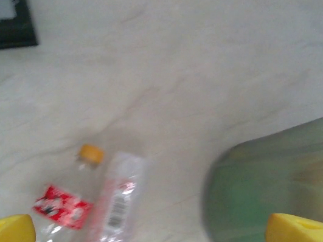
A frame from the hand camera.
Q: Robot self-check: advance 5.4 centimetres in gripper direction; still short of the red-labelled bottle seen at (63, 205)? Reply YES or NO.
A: YES
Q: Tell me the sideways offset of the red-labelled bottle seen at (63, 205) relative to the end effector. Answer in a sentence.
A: Relative to the jaws, the side-to-side position of the red-labelled bottle seen at (63, 205) is 9.1 centimetres to the left.
